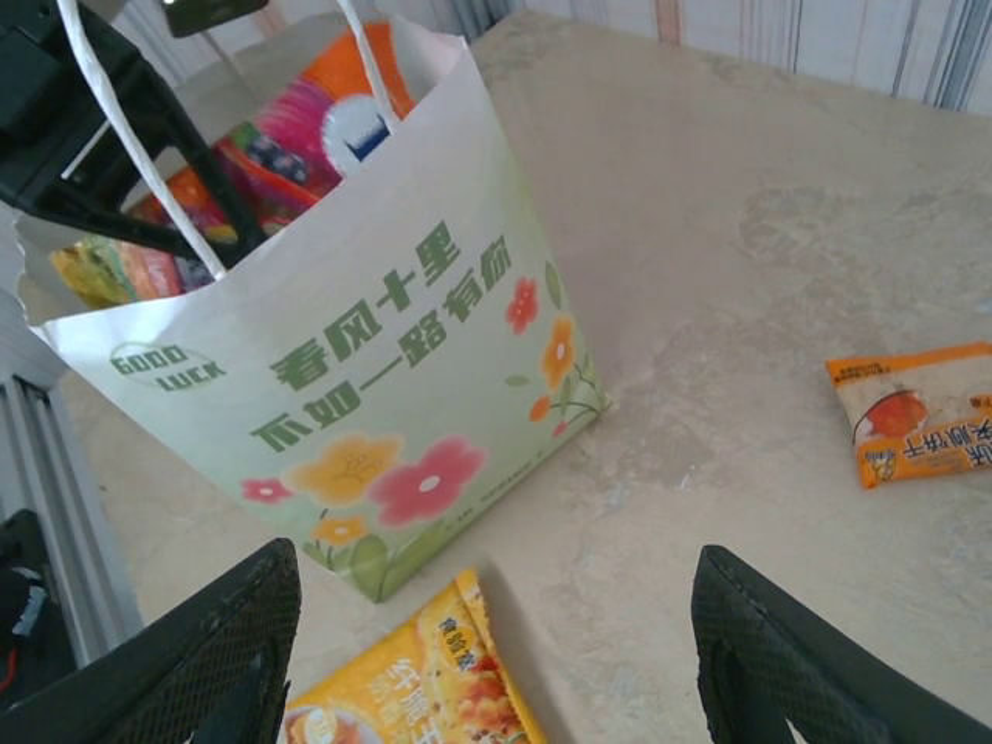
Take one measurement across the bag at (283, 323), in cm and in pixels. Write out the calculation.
True size ≈ 18.2 cm
Edge pixels: (155, 435), (502, 135)
Size in the image = √((502 − 155)² + (435 − 135)²) = 459 px
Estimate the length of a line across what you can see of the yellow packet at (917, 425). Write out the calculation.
True size ≈ 7.0 cm
Edge pixels: (909, 355), (923, 475)
Size in the image = √((923 − 909)² + (475 − 355)²) = 121 px
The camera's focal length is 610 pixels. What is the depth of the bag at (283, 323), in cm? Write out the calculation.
Distance from the camera = focal length × true size ÷ size in the image = 610 × 18.2 ÷ 459 = 24.2 cm
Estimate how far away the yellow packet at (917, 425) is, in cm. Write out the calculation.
Distance from the camera = focal length × true size ÷ size in the image = 610 × 7.0 ÷ 121 = 35.3 cm
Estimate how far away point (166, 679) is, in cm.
6.0
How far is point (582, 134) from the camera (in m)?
0.592
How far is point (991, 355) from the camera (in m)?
0.344
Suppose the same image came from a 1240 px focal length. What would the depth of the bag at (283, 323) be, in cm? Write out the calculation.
Distance from the camera = focal length × true size ÷ size in the image = 1240 × 18.2 ÷ 459 = 49.2 cm
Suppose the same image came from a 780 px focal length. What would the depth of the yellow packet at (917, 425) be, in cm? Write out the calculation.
Distance from the camera = focal length × true size ÷ size in the image = 780 × 7.0 ÷ 121 = 45.1 cm
